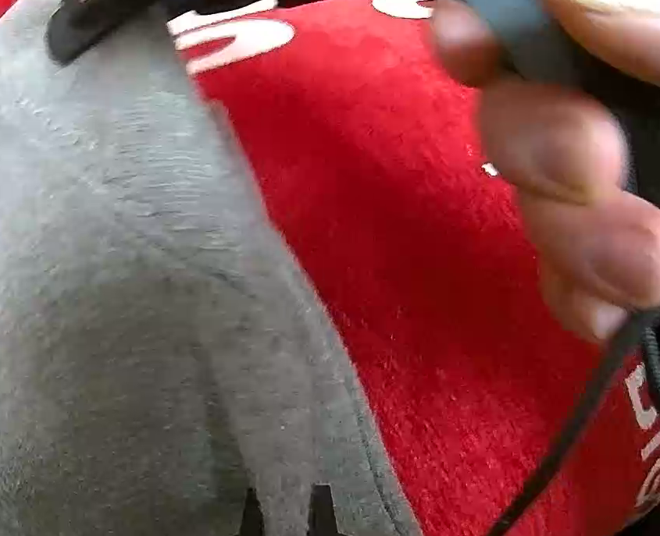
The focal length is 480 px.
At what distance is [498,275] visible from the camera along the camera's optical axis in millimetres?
204

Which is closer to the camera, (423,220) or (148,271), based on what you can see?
(148,271)

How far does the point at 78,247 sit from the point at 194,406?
6.1 centimetres

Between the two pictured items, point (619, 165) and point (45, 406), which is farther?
point (45, 406)

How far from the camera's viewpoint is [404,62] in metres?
0.286

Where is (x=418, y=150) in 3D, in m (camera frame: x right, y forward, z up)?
(0.044, 0.237, 0.060)

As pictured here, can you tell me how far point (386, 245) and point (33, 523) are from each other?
165 millimetres

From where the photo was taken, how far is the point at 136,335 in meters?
0.128

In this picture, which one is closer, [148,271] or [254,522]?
[254,522]

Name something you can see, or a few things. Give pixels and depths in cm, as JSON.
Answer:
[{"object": "small grey fleece garment", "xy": [37, 312], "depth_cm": 12.4}]

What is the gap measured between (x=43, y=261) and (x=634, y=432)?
0.259 metres

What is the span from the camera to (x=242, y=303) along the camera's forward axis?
137mm

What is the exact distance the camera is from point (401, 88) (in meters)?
0.266

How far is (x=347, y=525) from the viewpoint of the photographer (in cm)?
11.0

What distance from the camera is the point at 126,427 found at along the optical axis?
0.119 m

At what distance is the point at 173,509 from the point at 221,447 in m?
0.021

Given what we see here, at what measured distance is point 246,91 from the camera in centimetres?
25.2

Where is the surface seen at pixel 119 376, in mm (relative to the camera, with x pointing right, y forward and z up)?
(-59, 124, -29)
